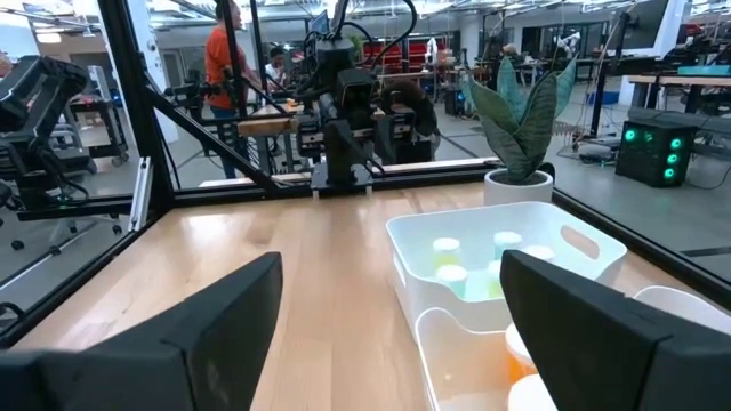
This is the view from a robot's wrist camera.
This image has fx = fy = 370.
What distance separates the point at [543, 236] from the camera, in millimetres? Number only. 419
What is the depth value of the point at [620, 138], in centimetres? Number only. 336.9
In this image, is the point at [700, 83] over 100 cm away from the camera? yep
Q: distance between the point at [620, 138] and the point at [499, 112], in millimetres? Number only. 3648
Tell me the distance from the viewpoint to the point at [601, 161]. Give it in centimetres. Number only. 362.2
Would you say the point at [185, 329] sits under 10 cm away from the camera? yep
